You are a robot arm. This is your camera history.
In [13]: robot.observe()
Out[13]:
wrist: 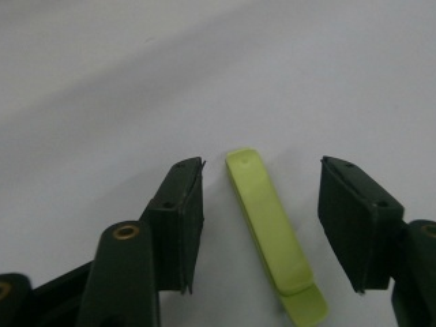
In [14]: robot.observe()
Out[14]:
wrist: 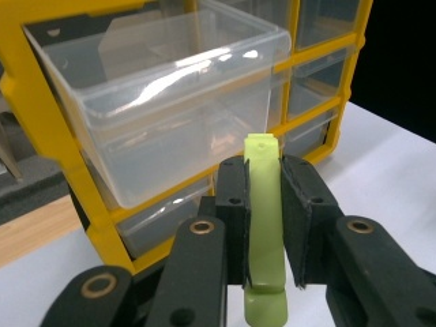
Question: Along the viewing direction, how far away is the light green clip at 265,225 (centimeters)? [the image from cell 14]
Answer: Maybe 8.8 cm.

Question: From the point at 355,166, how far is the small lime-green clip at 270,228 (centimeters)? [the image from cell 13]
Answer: About 3.6 cm, straight-line.

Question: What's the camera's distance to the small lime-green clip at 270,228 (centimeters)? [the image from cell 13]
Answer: I'd say 10.5 cm.

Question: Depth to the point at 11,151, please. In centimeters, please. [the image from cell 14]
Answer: Depth: 157.7 cm.

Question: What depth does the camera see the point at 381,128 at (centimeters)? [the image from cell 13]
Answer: 13.6 cm from the camera.

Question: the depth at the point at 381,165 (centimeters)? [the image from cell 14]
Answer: It's about 49.9 cm away.

